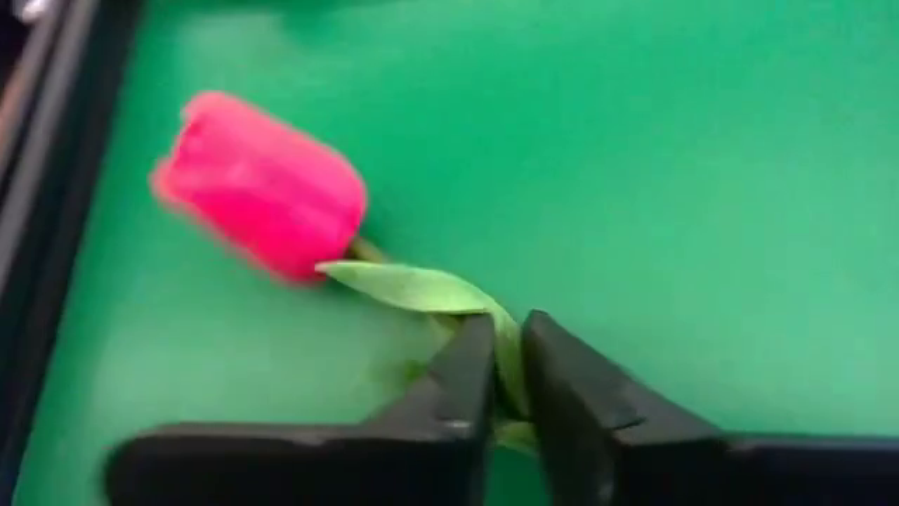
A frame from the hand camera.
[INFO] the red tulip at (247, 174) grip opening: 2.7 cm
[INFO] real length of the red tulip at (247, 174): 4.0 cm
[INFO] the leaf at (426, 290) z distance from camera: 9.8 cm
